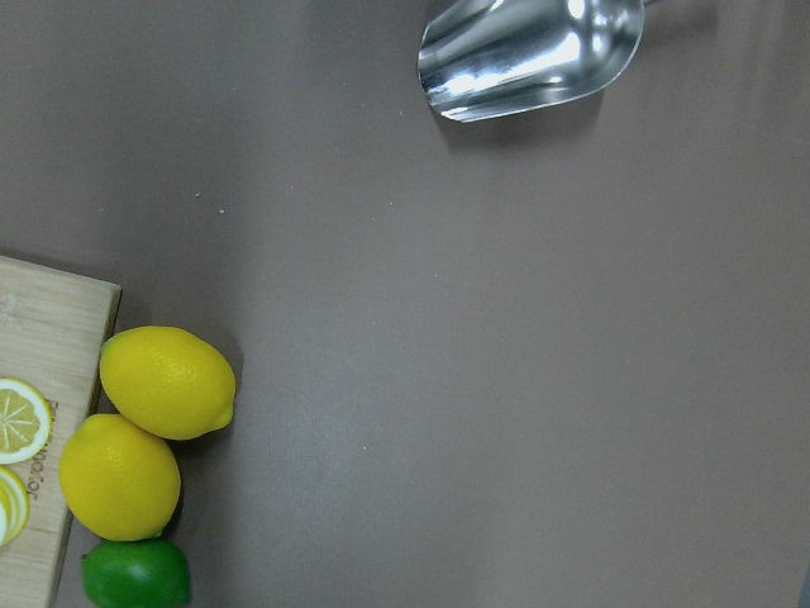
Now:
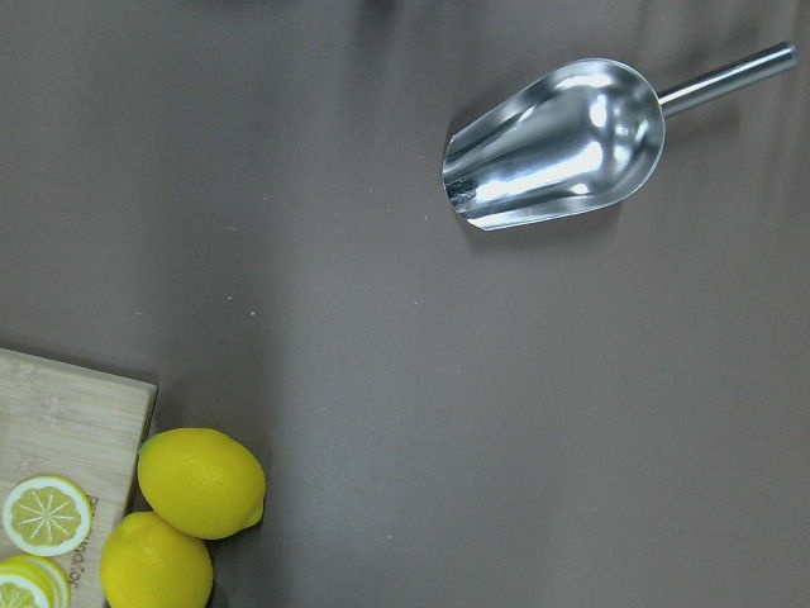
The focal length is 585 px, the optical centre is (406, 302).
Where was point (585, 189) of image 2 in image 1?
[562, 81]
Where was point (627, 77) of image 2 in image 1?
out of view
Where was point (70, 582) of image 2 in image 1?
[28, 492]
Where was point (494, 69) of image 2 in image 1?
out of view
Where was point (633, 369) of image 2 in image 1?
[611, 275]
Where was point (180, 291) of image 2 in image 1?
[144, 187]
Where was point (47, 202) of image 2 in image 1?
[2, 89]
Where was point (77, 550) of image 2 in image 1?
[36, 458]
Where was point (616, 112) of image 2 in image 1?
[595, 2]
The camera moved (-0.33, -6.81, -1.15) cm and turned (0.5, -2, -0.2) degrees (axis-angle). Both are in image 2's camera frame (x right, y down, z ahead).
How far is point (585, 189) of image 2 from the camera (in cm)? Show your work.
Match in image 1: (562, 81)
Lens distortion: small
Corrected for the turn = (562, 81) rotated by (-0.5, 2, 0.2) degrees = (584, 85)
Disparity in y = 85 - 189 = -104 px
Pixels from centre = 85 - 302 = -217 px
Depth = (focal length * move down - pixels from centre * move ahead) / disparity = (585 * (-6.81) - (-217) * (-1.15)) / (-104) = (-3983.85 - 249.55) / (-104) = -4233.4 / (-104) = 40.7 cm
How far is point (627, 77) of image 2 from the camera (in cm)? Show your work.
Match in image 1: out of view, so can't triangulate
Estimated depth ≈ 38.6 cm
